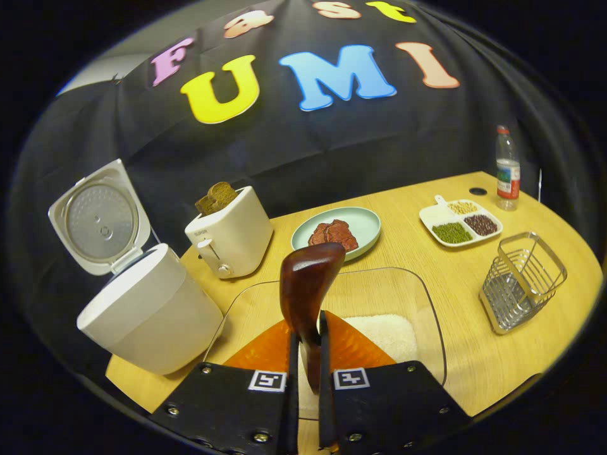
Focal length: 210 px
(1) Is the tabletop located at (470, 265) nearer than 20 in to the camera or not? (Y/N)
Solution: Y
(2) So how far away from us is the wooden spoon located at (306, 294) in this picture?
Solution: 3.4 in
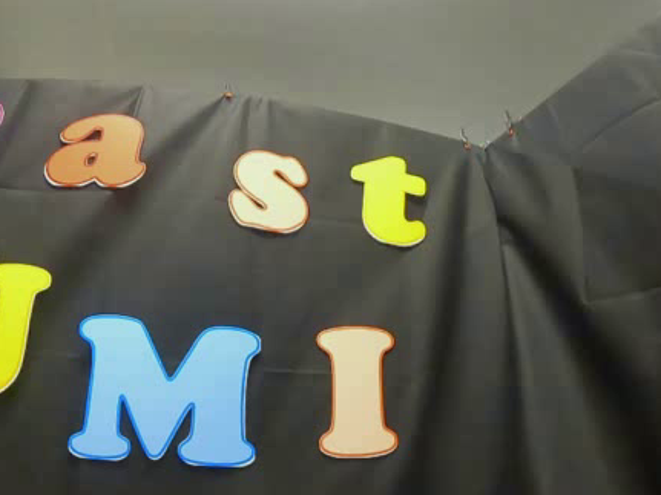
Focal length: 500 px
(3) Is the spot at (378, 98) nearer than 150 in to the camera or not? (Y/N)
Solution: Y
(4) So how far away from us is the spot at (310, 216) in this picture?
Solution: 43.7 in
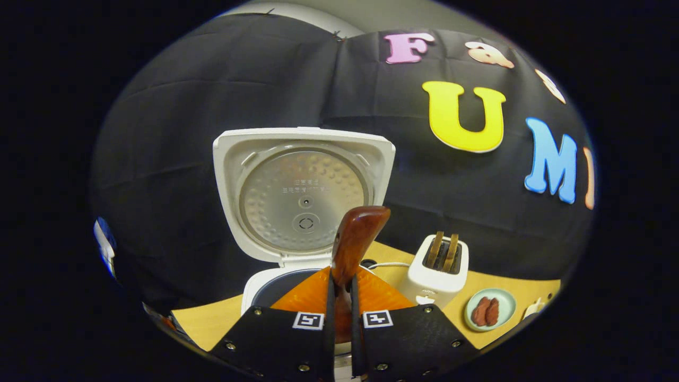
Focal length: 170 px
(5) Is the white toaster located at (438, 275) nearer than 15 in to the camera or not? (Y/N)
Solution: Y
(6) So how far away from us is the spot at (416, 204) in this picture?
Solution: 23.2 in
